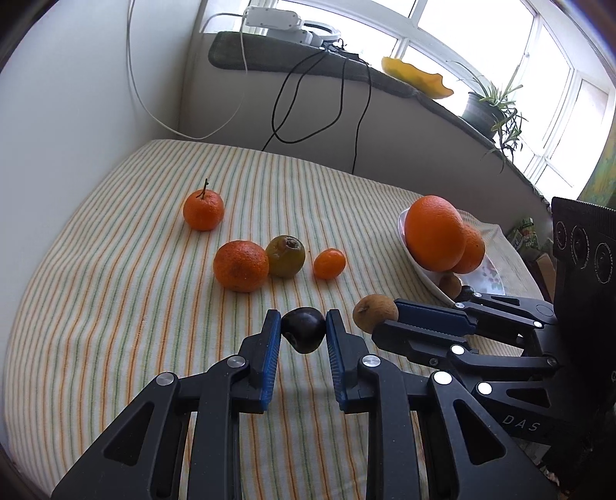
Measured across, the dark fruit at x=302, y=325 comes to 2.2 cm.
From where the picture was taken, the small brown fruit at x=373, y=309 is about 13.0 cm away.
